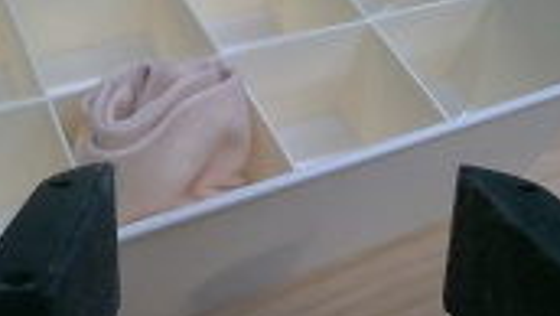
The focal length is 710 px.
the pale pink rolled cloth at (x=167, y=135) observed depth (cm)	19.3
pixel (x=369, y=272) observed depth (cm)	24.9
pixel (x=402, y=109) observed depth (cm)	24.8
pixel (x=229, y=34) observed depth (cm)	30.0
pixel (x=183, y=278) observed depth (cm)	18.6
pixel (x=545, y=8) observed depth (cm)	25.7
